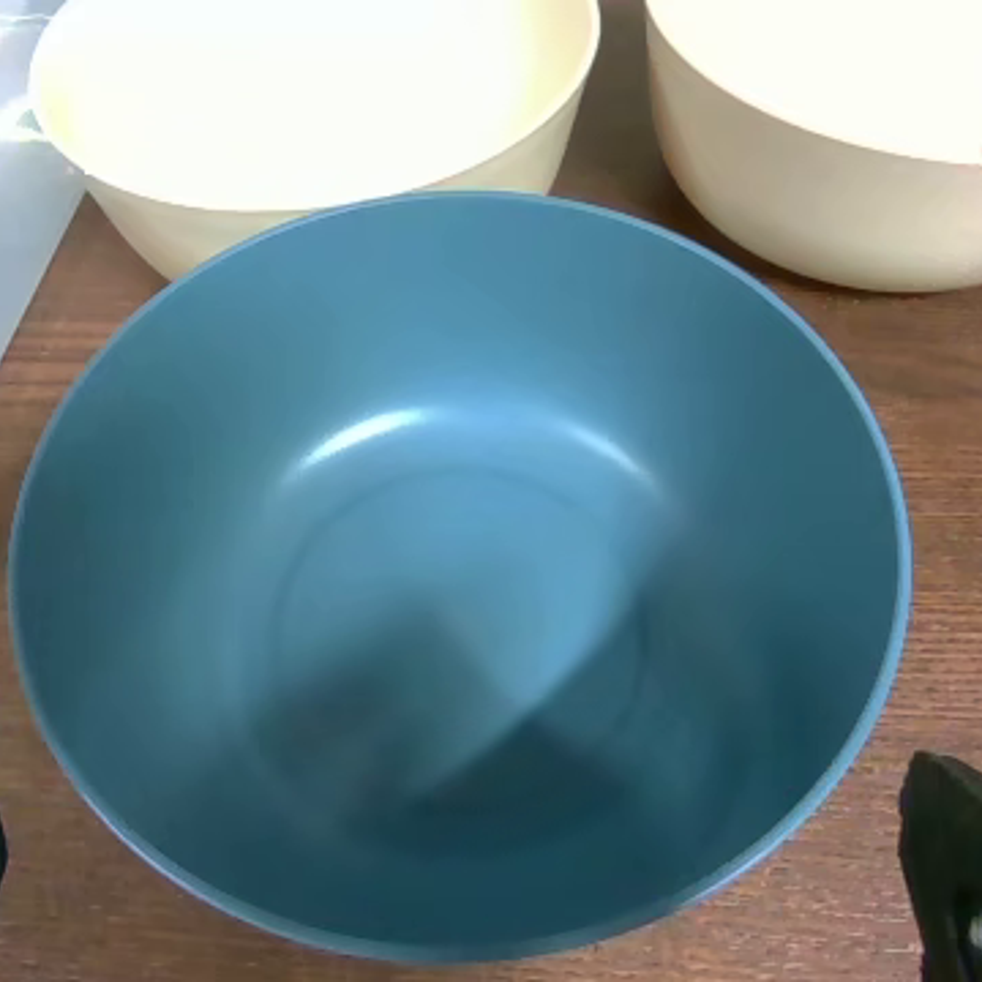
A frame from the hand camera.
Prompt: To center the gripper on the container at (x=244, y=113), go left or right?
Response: Left.

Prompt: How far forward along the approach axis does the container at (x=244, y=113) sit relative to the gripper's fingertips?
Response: 291 millimetres.

